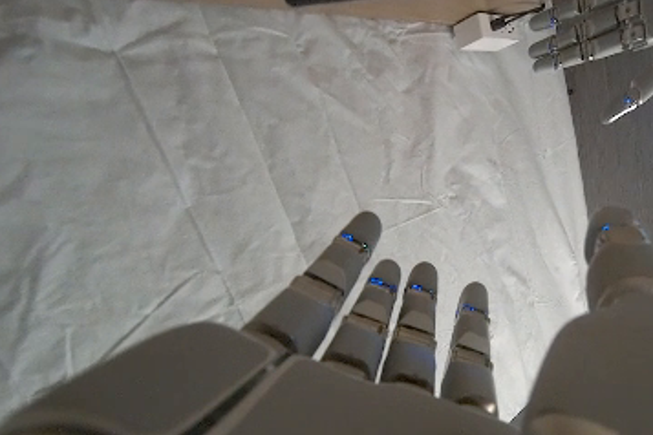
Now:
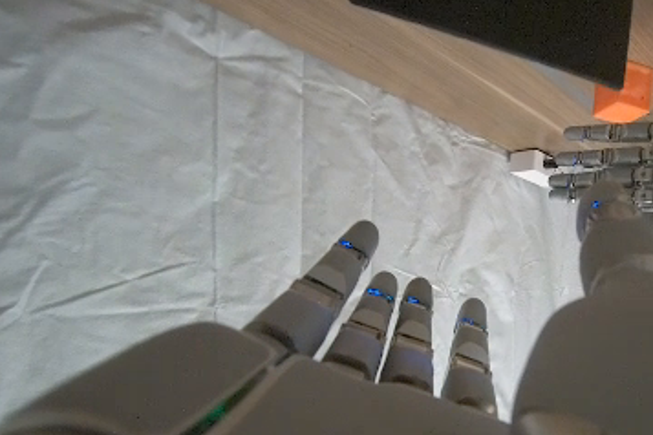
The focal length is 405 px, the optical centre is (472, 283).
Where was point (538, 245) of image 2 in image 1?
[510, 117]
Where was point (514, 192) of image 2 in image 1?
[469, 69]
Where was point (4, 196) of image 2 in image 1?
out of view
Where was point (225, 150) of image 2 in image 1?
[173, 151]
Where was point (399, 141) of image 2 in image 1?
[336, 64]
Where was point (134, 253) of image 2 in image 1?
[141, 287]
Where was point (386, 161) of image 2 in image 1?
[332, 92]
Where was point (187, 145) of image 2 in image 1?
[134, 162]
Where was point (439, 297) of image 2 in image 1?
[432, 209]
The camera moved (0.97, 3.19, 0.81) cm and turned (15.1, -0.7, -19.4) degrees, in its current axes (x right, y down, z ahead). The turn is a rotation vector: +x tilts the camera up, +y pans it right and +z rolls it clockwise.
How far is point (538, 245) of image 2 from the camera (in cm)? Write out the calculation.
In image 1: (510, 117)
Lens distortion: small, but non-square pixels can throw off triangulation
Estimated depth: about 103.7 cm
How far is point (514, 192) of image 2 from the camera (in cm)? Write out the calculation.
In image 1: (469, 69)
Lens distortion: small, but non-square pixels can throw off triangulation
Estimated depth: about 95.5 cm
